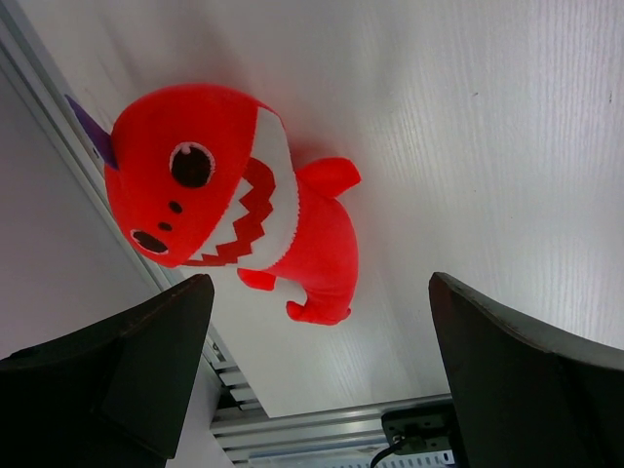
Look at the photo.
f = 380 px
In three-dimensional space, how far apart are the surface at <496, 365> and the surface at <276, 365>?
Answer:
341 millimetres.
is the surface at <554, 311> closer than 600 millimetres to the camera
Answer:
Yes.
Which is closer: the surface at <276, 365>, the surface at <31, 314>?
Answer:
The surface at <31, 314>.
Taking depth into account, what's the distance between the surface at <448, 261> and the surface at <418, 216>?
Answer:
52 millimetres.
